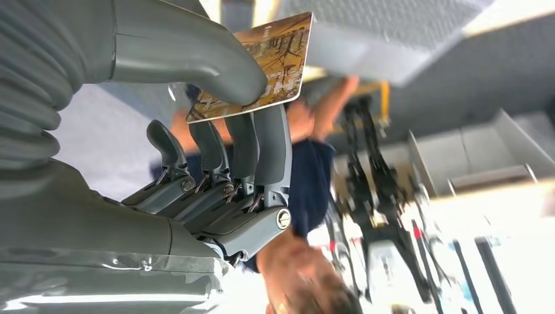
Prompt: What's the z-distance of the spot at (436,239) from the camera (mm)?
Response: Estimated at 1616 mm.

